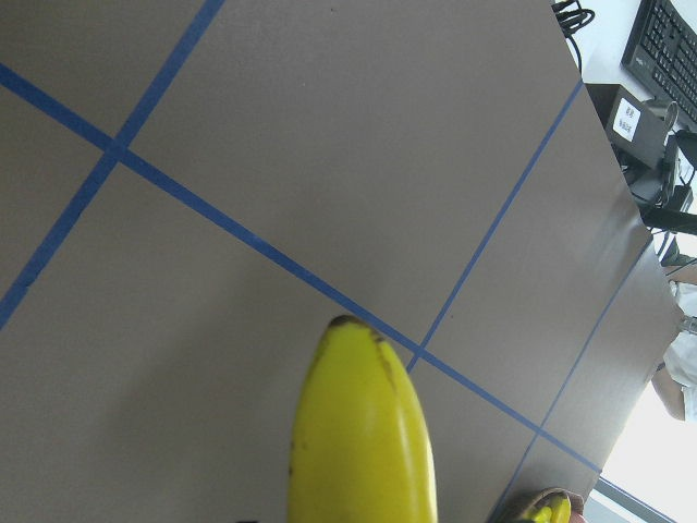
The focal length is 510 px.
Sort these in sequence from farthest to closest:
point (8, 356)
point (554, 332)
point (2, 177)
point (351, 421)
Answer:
point (554, 332)
point (8, 356)
point (2, 177)
point (351, 421)

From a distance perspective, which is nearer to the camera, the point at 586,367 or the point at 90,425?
the point at 90,425

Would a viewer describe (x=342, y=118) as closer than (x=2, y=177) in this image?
No

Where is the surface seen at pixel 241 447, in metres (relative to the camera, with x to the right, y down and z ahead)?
(-0.100, 0.171, 0.470)

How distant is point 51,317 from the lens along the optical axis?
13.28 inches

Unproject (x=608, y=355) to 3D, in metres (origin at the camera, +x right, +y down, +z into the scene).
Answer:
(0.490, 0.174, 0.953)

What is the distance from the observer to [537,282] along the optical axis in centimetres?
71.6

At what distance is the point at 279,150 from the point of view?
1.332 feet

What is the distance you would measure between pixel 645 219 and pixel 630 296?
20.0 centimetres

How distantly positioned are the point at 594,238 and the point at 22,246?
74.6cm

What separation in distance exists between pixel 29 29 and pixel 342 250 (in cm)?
28.6

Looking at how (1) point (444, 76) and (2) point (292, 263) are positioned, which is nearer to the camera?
(2) point (292, 263)

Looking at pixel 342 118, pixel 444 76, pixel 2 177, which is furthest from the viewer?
pixel 444 76

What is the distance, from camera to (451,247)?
576 millimetres

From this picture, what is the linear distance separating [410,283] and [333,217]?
137mm

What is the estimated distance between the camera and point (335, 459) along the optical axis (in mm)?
116

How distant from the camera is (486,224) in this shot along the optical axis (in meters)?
0.604

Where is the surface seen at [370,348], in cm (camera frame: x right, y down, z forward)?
(0.6, 2.2, 12.9)

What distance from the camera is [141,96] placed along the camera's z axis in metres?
0.332

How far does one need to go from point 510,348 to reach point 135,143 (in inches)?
22.49

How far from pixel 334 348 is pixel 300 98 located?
0.316m

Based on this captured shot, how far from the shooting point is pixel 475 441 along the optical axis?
737mm

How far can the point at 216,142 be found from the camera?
0.372 meters
